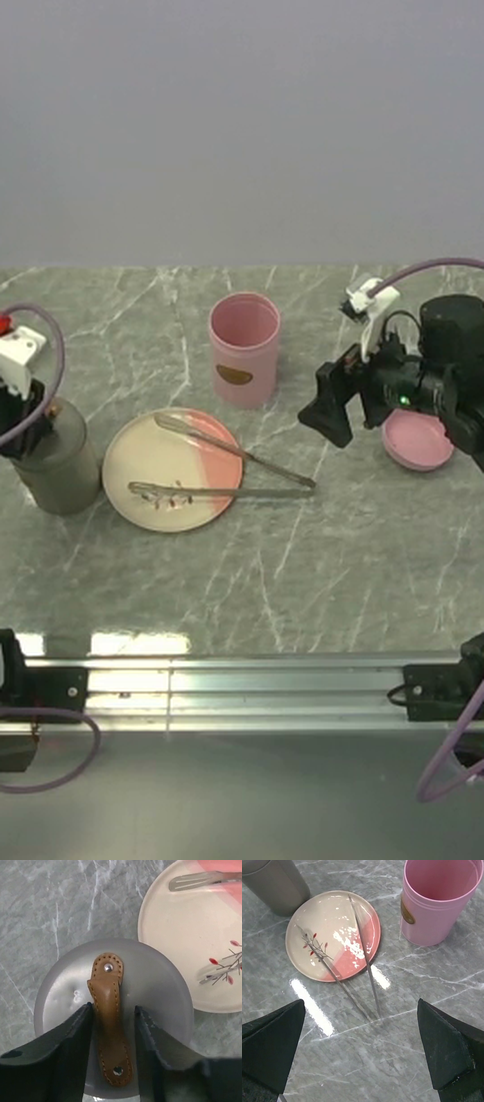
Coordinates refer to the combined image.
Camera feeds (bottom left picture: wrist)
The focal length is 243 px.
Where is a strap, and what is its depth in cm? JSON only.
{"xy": [107, 987], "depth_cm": 14.3}
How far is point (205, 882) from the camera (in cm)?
31.4
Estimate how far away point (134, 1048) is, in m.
0.151
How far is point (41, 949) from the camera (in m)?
0.322
